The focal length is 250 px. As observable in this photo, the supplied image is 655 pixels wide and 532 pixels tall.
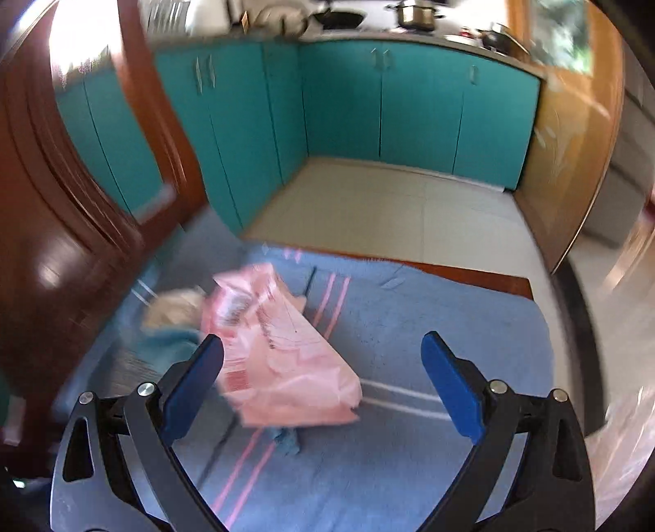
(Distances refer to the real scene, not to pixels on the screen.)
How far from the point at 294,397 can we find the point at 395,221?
3.261 feet

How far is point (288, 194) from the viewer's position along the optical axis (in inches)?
48.27

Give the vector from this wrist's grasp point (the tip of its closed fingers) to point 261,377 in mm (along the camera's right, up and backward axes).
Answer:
(-37, -29, -4)

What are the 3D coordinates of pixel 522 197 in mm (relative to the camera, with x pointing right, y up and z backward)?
(1120, 382, -1061)

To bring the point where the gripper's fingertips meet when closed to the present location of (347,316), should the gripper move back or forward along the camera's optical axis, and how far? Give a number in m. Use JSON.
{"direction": "forward", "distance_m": 0.086}

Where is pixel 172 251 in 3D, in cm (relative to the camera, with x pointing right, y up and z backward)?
(-16.6, 1.6, -24.1)

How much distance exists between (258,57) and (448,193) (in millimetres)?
1114

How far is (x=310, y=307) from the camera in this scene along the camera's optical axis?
0.739ft

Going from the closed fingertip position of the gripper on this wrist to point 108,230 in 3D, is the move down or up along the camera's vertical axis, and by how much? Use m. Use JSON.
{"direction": "up", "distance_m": 0.068}

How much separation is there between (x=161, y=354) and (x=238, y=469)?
0.344 feet

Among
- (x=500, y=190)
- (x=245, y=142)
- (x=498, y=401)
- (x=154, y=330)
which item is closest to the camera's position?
(x=498, y=401)

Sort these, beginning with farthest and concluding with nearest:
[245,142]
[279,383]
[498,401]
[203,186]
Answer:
[245,142]
[203,186]
[279,383]
[498,401]

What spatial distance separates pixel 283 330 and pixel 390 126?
52.51 inches

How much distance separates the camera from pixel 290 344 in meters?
0.148

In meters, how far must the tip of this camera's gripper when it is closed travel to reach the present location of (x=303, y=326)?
0.029

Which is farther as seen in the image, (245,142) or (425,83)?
(425,83)

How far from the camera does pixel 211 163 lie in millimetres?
707

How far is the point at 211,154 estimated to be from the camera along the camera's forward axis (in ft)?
2.269

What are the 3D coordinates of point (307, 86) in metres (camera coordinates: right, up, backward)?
(-0.089, 0.966, -1.115)

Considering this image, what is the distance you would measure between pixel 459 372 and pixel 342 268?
17.9 cm

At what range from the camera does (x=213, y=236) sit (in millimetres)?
262

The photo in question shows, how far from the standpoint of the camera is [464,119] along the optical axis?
98.6 centimetres

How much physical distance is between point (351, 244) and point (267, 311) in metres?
0.810

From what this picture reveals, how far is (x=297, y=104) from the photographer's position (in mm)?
1132

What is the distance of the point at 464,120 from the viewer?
99.1 cm

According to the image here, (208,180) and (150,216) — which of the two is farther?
(208,180)

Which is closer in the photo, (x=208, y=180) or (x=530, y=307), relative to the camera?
(x=530, y=307)
